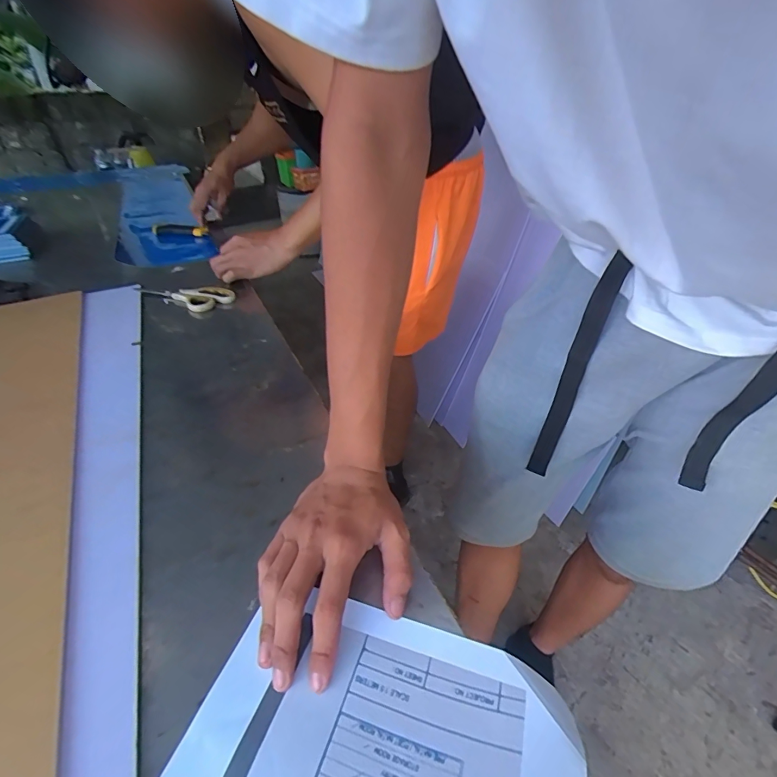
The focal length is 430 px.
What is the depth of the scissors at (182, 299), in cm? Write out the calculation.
Edge pixels: (143, 295), (233, 291)
Real span across the view ≈ 15.4 cm
Apparent span = sqrt((233 - 143)^2 + (295 - 291)^2) = 90 px
Depth = focal length * real span / apparent span = 430 * 15.4 / 90 = 73.6 cm
